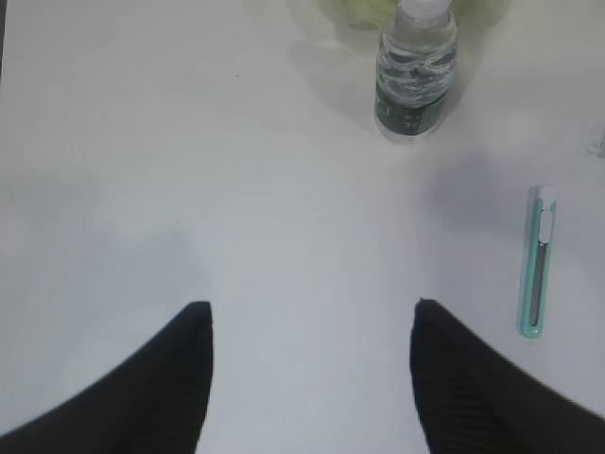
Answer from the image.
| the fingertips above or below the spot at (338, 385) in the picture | above |
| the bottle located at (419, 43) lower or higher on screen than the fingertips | higher |
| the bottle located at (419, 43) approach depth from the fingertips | 9 inches |
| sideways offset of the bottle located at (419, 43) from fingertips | right: 3 inches |
